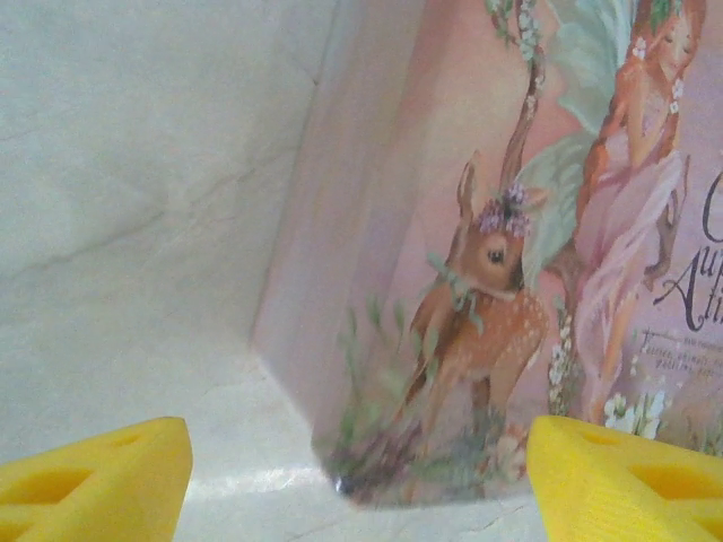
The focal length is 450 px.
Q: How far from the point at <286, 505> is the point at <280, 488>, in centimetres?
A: 1.0
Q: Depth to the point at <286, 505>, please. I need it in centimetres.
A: 19.4
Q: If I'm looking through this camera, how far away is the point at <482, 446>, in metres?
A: 0.119
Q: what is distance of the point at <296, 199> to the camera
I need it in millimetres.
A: 166
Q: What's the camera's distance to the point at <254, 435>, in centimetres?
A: 18.2
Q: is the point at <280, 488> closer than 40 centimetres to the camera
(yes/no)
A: Yes.
